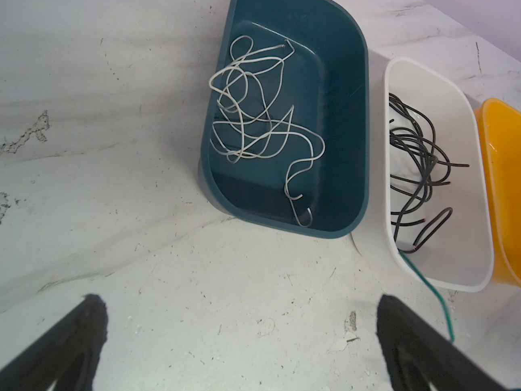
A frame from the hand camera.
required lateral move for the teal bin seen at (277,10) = right
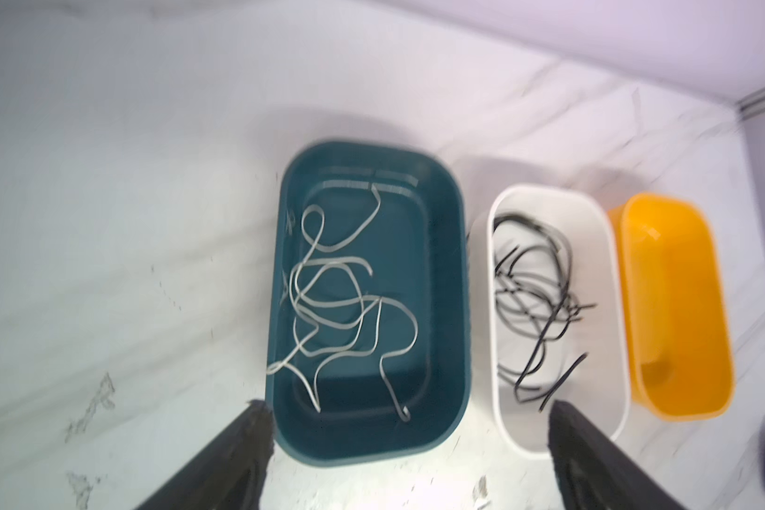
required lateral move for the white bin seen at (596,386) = right
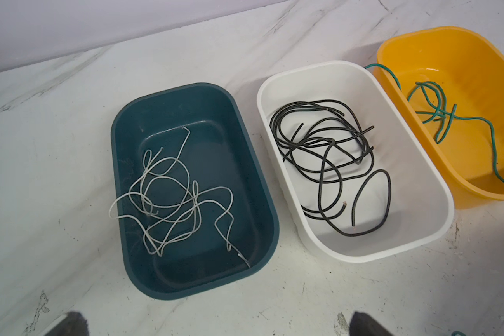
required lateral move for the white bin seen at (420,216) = right
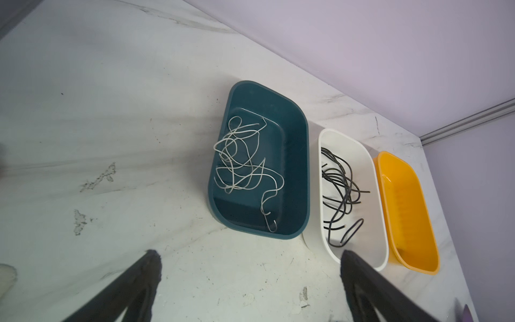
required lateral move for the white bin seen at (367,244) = right
